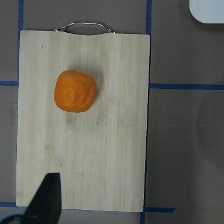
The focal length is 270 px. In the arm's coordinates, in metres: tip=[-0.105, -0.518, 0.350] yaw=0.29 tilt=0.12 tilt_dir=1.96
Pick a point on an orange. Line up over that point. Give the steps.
Orange: pixel (75, 91)
Where the gripper would land: (129, 115)
Offset right in the picture ~ -0.088 m
Offset up in the picture ~ 0.049 m
Picture right, in the arm's axes = (cos(yaw), sin(yaw)) = (cos(0.29), sin(0.29)) = (0.958, 0.286)
Picture up, in the arm's axes = (-sin(yaw), cos(yaw)) = (-0.286, 0.958)
Move = offset right * picture right + offset up * picture up = -0.088 * (0.958, 0.286) + 0.049 * (-0.286, 0.958) = (-0.098, 0.022) m
Target = tip + move = (-0.105, -0.518) + (-0.098, 0.022) = (-0.203, -0.496) m
Length of the move = sqrt((-0.098)**2 + 0.022**2) = 0.100 m
Lined up before moving (within 0.02 m)? 0.100 >= 0.02, so no
